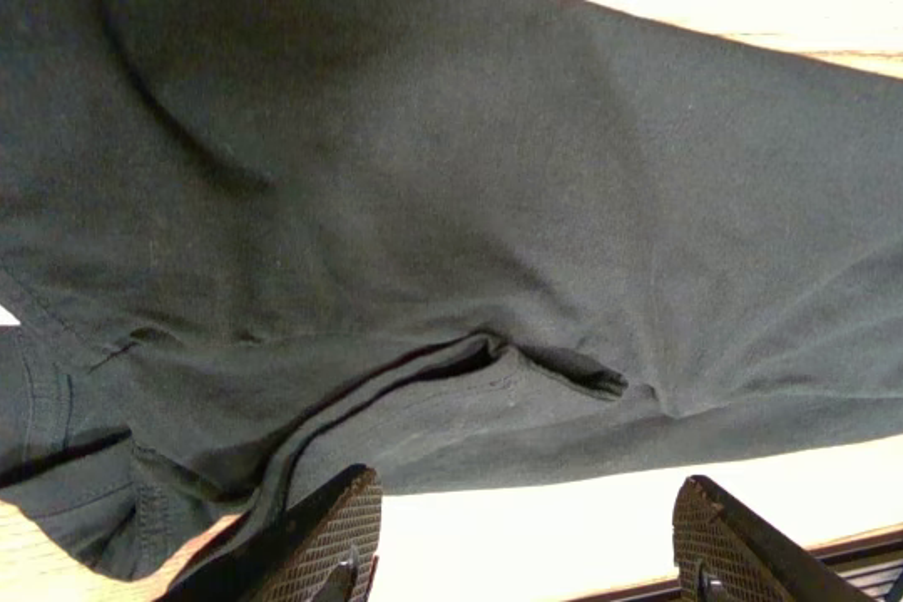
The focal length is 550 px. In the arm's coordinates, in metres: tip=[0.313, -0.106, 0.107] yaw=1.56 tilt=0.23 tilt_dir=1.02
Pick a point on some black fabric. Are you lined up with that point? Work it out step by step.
Black fabric: at (465, 243)
Spot straight below the gripper: (465, 220)
Error right in the image ≈ 0.000 m
Error up in the image ≈ -0.008 m
Image right, in the arm's axes = (cos(yaw), sin(yaw)) = (cos(1.56), sin(1.56)) = (0.011, 1.000)
Image up, in the arm's axes = (-sin(yaw), cos(yaw)) = (-1.000, 0.011)
Move = error right × image right + error up × image up = 0.000 × (0.011, 1.000) + (-0.008) × (-1.000, 0.011) = (0.008, 0.000) m
Target = tip + move = (0.313, -0.106) + (0.008, 0.000) = (0.321, -0.106) m
Distance to move = √(0.008² + 0.000²) = 0.008 m
Lined up (within 0.02 m)? 0.008 < 0.02, so yes
